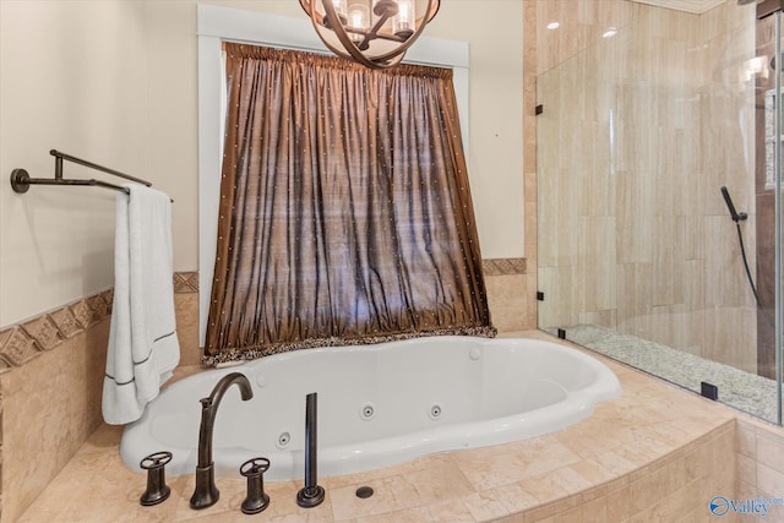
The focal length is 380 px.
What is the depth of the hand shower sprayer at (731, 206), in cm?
188.2
